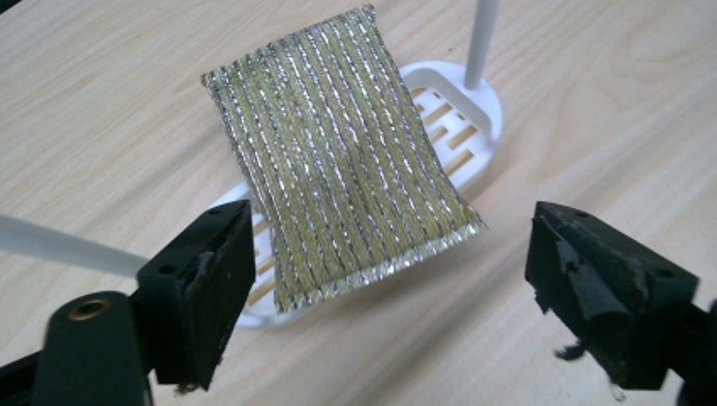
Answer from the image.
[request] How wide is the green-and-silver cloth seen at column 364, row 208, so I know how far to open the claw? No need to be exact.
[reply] About 8 cm across.
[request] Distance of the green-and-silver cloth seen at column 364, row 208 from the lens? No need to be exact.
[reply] That's 16 cm.
